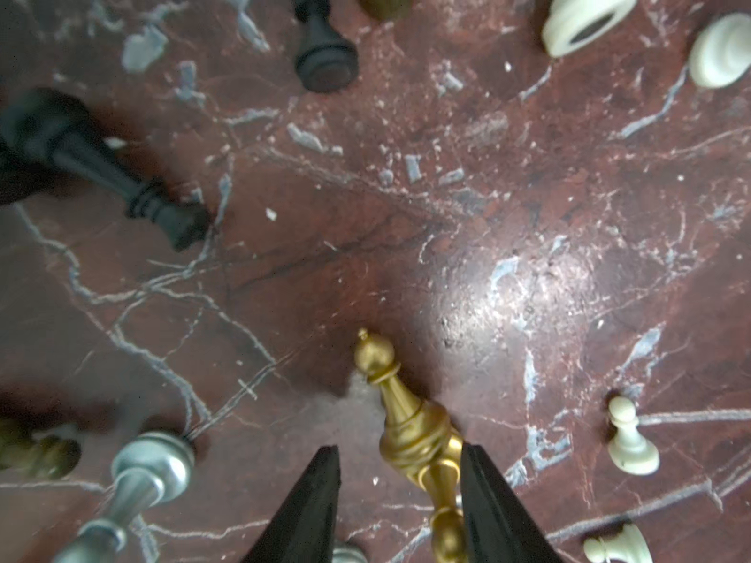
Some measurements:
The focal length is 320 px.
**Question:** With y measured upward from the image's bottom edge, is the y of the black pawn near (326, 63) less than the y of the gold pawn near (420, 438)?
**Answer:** No

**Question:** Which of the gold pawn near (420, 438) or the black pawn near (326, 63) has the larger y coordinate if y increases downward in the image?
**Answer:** The gold pawn

